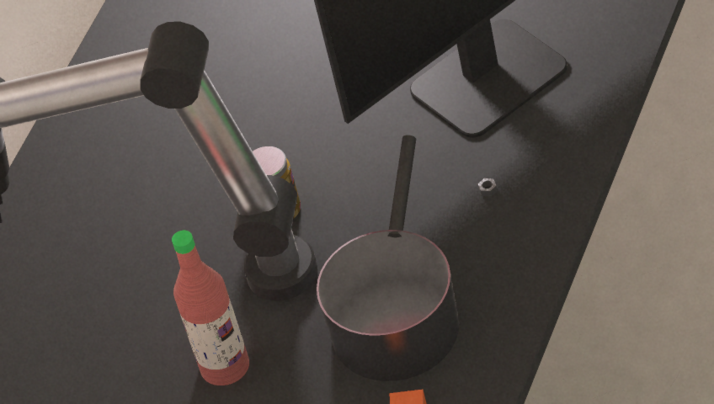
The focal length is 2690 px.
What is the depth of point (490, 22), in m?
4.290
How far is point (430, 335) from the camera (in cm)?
394.0
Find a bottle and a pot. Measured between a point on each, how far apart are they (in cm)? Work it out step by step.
Bottle: pixel (208, 316), depth ≈ 391.5 cm
Pot: pixel (390, 295), depth ≈ 409.1 cm
Difference in the image plane ≈ 26.8 cm
Depth difference = 409.1 − 391.5 = 17.6 cm
Total distance = √(difference in the image plane² + depth difference²) = √(26.8² + 17.6²) = 32.1 cm
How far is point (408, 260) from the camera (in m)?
4.071
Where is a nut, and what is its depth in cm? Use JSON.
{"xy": [487, 183], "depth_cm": 420.4}
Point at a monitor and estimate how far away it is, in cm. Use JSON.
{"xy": [420, 36], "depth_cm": 417.5}
